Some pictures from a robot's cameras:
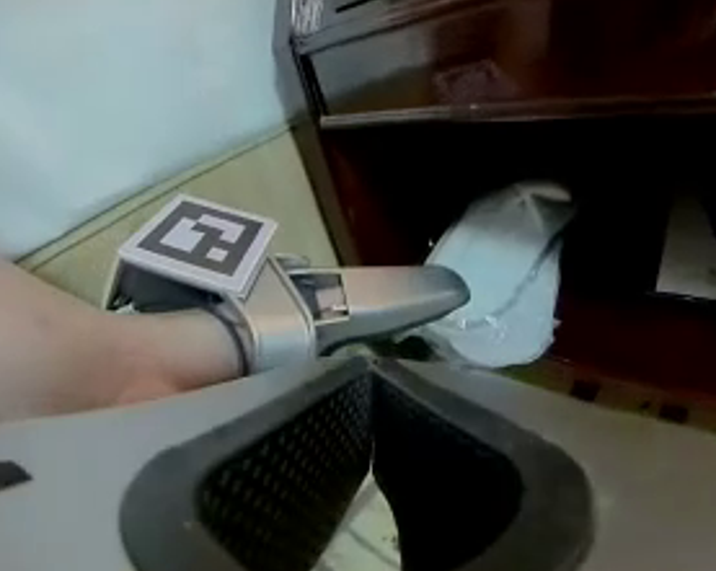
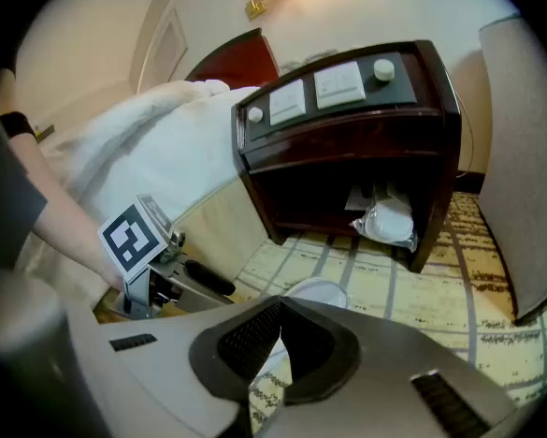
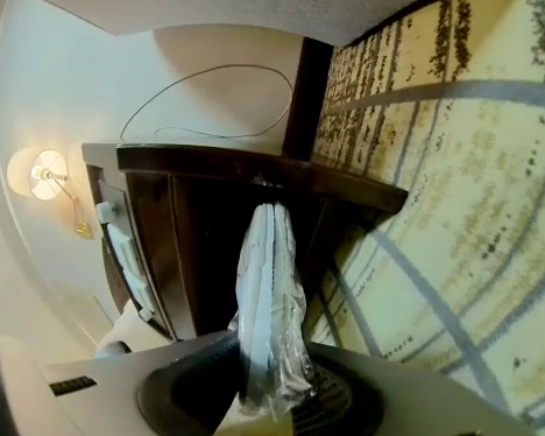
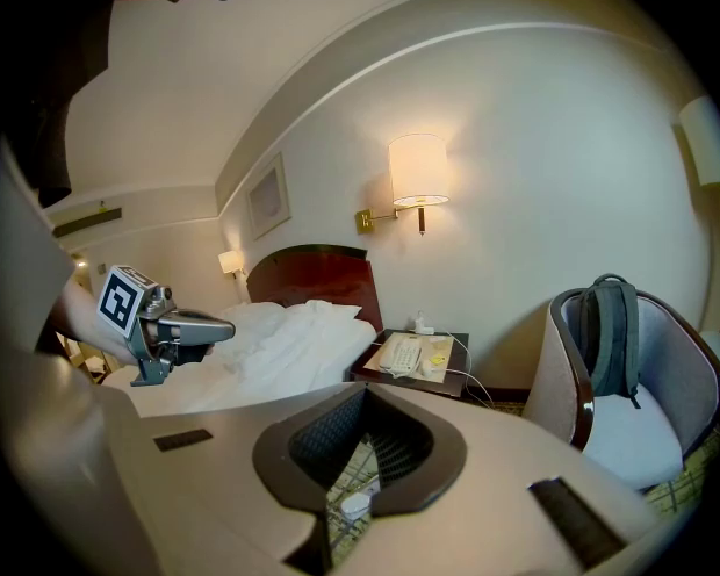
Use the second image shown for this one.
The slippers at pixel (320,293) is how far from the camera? Estimated at 11.4 inches.
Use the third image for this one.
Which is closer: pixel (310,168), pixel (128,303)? Pixel (310,168) is closest.
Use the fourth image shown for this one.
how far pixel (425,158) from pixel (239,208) About 90.5 inches apart.
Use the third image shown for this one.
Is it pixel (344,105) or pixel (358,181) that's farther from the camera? The more distant is pixel (344,105).
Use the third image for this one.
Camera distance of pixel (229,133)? Roughly 25.2 inches.
